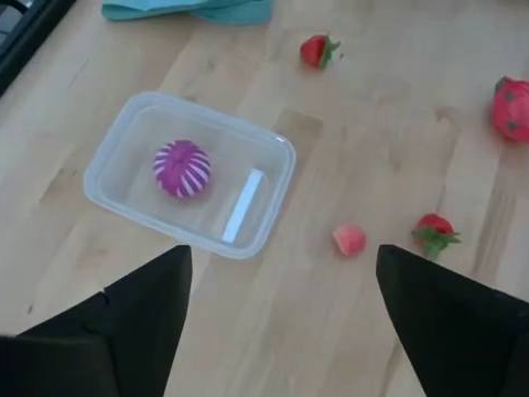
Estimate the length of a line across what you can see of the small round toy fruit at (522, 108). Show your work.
True span ≈ 5.9 cm
Endpoints: (518, 140), (526, 82)
Span in pixels = √((526 − 518)² + (140 − 82)²) = 59 px
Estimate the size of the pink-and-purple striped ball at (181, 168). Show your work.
True span ≈ 5.6 cm
Endpoints: (161, 148), (203, 190)
Span in pixels = √((203 − 161)² + (190 − 148)²) = 59 px
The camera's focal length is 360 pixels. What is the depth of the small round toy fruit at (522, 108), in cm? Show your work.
Depth = focal length × true span ÷ span in pixels = 360 × 5.9 ÷ 59 = 36.0 cm
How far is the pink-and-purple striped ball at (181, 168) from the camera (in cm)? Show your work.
Depth = focal length × true span ÷ span in pixels = 360 × 5.6 ÷ 59 = 34.2 cm
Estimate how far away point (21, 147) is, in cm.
38.5
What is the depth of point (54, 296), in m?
0.337
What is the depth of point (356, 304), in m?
0.335
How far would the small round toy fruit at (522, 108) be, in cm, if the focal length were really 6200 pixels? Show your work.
Depth = focal length × true span ÷ span in pixels = 6200 × 5.9 ÷ 59 = 620.0 cm
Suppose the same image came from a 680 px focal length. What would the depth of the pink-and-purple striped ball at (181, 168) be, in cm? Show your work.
Depth = focal length × true span ÷ span in pixels = 680 × 5.6 ÷ 59 = 64.5 cm
